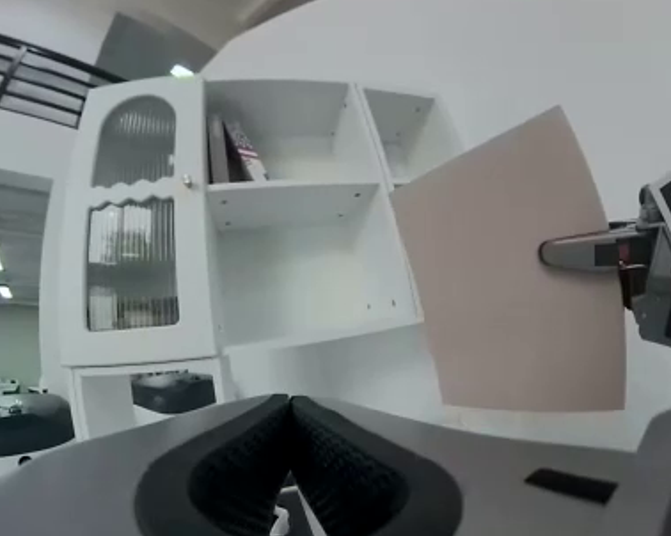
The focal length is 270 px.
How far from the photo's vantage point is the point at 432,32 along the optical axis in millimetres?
973

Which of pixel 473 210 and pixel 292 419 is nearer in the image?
pixel 292 419

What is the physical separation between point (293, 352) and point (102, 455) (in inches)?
47.09

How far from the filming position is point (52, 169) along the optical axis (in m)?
1.079

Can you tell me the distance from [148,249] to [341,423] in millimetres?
473

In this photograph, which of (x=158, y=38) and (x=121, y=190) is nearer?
(x=121, y=190)

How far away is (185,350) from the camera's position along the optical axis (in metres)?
0.390

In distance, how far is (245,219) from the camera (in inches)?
25.47

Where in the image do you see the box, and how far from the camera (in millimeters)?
[515, 265], 277 millimeters

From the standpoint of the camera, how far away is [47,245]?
1.020 metres

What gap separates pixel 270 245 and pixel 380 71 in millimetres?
1000

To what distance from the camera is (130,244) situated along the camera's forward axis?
398mm

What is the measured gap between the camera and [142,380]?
109.3 cm

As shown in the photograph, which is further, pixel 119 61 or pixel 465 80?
pixel 119 61

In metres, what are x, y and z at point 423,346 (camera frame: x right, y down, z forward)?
(0.312, 0.275, 0.926)

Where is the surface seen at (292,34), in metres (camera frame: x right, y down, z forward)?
(-0.231, -1.591, 1.460)

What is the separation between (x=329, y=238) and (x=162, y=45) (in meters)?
3.693

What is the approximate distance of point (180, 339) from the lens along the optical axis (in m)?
0.390
